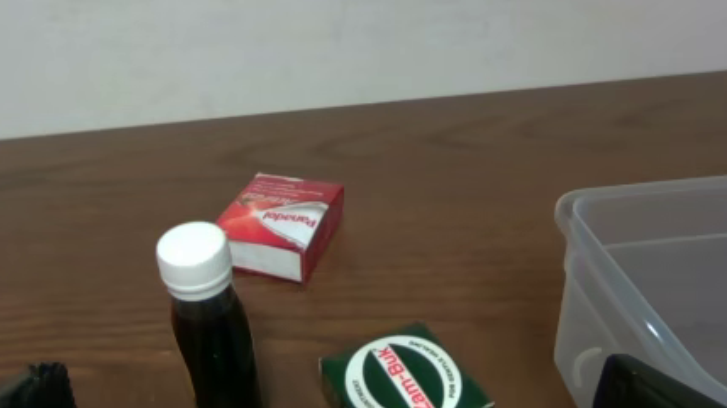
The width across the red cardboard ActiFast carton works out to 7.6 cm.
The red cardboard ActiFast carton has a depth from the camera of 37.5 cm.
